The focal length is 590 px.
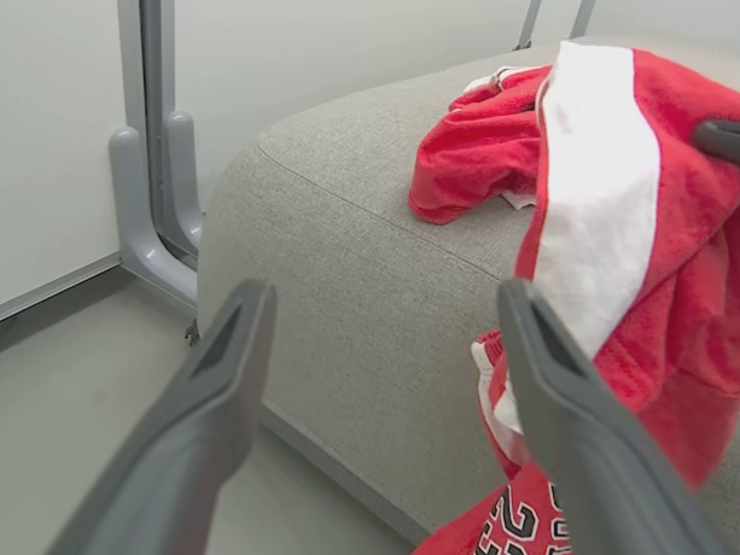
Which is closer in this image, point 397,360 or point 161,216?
point 397,360

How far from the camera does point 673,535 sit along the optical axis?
0.179ft

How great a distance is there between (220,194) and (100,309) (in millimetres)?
370

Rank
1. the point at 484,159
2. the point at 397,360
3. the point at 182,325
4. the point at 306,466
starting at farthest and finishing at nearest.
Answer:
the point at 182,325, the point at 306,466, the point at 397,360, the point at 484,159

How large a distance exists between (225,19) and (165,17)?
8.6 centimetres

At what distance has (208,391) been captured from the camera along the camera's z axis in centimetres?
8.3

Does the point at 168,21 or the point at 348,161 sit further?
the point at 168,21

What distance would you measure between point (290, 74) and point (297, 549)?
2.057ft

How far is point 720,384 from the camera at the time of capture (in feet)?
0.646

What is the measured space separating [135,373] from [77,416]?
0.080 m

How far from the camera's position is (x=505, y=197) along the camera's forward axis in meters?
0.405

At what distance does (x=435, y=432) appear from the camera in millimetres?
412

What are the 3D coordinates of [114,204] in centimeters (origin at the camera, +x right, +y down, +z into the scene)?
(-30.6, -8.8, 71.7)

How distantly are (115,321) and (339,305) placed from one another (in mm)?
458

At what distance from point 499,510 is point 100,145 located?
0.599m

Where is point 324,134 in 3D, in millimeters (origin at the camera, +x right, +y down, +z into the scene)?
(-38, -118, 484)

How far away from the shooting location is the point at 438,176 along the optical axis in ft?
1.227

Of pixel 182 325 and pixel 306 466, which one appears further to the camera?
pixel 182 325

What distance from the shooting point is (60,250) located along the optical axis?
0.683m

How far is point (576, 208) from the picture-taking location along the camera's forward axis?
0.173 meters

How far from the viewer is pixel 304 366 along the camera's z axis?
1.571 feet

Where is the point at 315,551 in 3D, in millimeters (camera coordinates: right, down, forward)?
(-51, 258, 564)

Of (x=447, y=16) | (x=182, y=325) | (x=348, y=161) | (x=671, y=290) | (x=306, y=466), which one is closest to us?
(x=671, y=290)
